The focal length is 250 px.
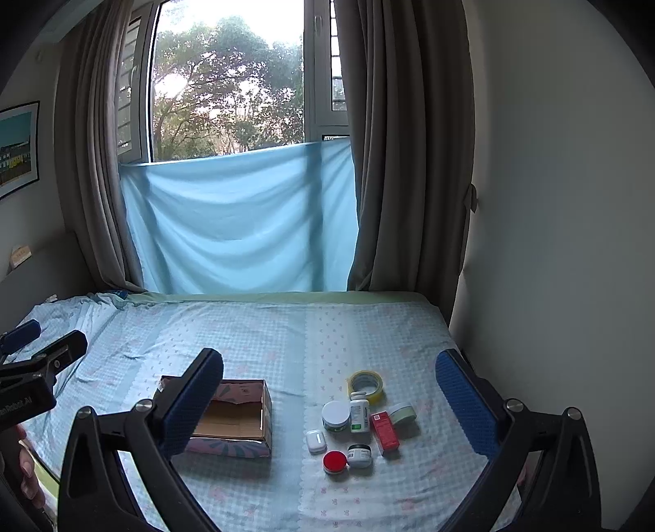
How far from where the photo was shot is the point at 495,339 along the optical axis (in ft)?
2.388

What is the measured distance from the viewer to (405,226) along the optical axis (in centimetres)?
93.5

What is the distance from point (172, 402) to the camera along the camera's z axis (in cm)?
7.0

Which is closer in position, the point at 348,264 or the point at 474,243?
the point at 474,243

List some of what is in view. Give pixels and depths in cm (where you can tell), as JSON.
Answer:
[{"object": "yellow tape roll", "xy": [365, 383], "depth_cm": 65.8}, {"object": "red box", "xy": [384, 432], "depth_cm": 49.3}, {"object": "wall", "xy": [553, 205]}, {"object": "red-lidded jar", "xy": [335, 461], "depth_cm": 43.6}, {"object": "white case", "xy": [316, 441], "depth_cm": 50.8}, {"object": "white-lidded jar", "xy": [336, 414], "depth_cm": 53.5}]

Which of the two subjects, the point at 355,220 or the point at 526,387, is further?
the point at 355,220

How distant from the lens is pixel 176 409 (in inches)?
2.68

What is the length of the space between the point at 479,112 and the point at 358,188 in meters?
0.597

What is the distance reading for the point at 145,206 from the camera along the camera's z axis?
1047 mm

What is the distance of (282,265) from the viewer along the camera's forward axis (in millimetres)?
1232

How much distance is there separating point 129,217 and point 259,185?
0.790 metres

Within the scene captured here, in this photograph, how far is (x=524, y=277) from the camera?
589mm

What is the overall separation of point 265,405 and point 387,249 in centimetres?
71.0

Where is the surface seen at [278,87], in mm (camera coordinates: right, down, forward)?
(-219, -858, 862)

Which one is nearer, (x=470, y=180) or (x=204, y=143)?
(x=470, y=180)

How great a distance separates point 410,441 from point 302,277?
3.076 feet

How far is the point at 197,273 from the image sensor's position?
1.246m

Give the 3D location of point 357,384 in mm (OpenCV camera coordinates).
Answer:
(84, 291, 654)
